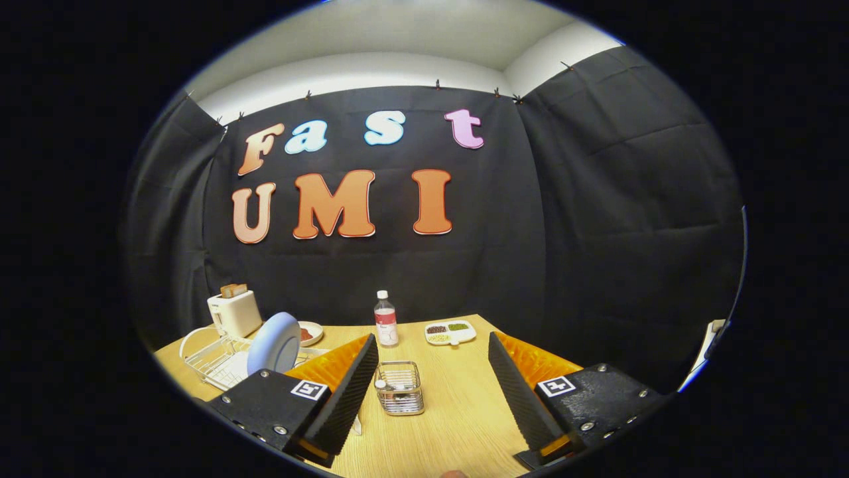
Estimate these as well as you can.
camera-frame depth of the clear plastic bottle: 54.5 cm.
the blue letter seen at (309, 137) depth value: 75.7 cm.
